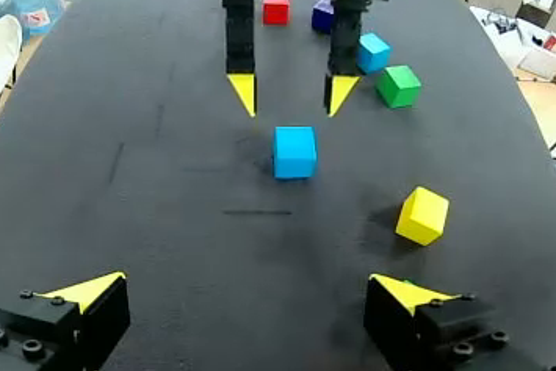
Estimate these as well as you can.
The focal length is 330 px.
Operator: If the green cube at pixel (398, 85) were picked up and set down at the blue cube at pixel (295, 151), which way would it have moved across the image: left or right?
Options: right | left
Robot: left
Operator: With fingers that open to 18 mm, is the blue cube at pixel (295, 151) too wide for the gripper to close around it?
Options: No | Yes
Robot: Yes
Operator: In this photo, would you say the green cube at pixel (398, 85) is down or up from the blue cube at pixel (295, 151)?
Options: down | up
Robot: up
